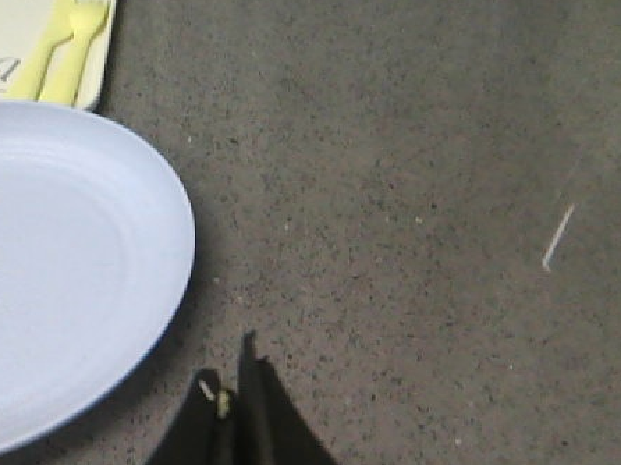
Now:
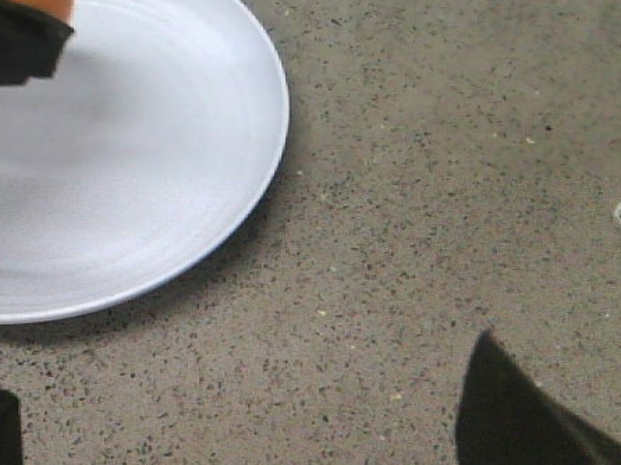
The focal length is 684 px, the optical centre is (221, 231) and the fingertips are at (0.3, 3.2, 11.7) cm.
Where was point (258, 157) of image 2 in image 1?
[172, 273]
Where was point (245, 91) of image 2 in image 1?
[156, 215]
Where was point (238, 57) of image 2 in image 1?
[147, 186]
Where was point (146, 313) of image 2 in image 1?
[84, 436]
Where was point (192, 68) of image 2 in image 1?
[107, 202]
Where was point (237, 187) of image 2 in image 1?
[156, 303]
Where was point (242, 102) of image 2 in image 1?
[155, 225]
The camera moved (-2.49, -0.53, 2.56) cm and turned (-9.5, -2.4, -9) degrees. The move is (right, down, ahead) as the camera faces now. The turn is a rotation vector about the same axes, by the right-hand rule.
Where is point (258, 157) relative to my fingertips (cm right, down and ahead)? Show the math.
Same point in image 1: (172, 273)
Lens distortion: small
Without the rotation = (172, 273) rotated by (9.5, 2.4, 9) degrees = (203, 154)
Parallax in x = 203 - 258 = -55 px
Pixels from centre = 203 - 221 = -18 px
Depth = (focal length × move right - pixels from centre × move ahead) / parallax = (684 × (-2.49) - (-18) × 2.56) / (-55) = (-1703.16 - (-46.08)) / (-55) = -1657.08 / (-55) = 30.1 cm
Right of the camera = (x - centre x) × depth / focal length = (258 - 221) × 30.1 / 684 = 1.6 cm
Down from the camera = (y - centre y) × depth / focal length = (157 - 231) × 30.1 / 684 = -3.3 cm
Offset = (right, down, depth) - fingertips = (1.6, -3.3, 30.1) - (0.3, 3.2, 11.7) = (1.3, -6.5, 18.4) cm
Between the fingers? no
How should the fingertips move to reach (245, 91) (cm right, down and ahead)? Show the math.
Same point in image 1: (156, 215)
Lens distortion: small
Without the rotation = (156, 215) rotated by (9.5, 2.4, 9) degrees = (196, 93)
Parallax in x = 196 - 245 = -49 px
Pixels from centre = 196 - 221 = -25 px
Depth = (focal length × move right - pixels from centre × move ahead) / parallax = (684 × (-2.49) - (-25) × 2.56) / (-49) = (-1703.16 - (-64)) / (-49) = -1639.16 / (-49) = 33.5 cm
Right of the camera = (x - centre x) × depth / focal length = (245 - 221) × 33.5 / 684 = 1.2 cm
Down from the camera = (y - centre y) × depth / focal length = (91 - 231) × 33.5 / 684 = -6.9 cm
Offset = (right, down, depth) - fingertips = (1.2, -6.9, 33.5) - (0.3, 3.2, 11.7) = (0.9, -10.1, 21.8) cm
Between the fingers? no
